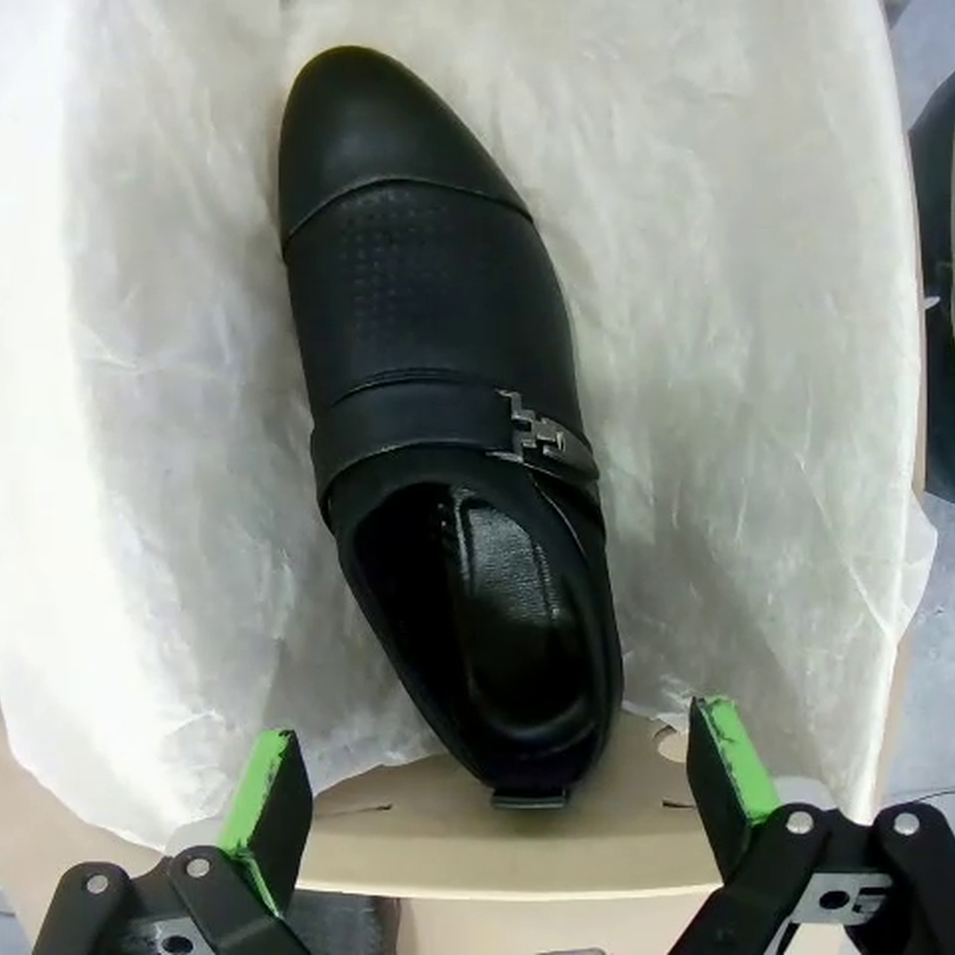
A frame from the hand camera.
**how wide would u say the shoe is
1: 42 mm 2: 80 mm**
2

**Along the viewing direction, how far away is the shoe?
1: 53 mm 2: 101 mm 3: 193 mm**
3

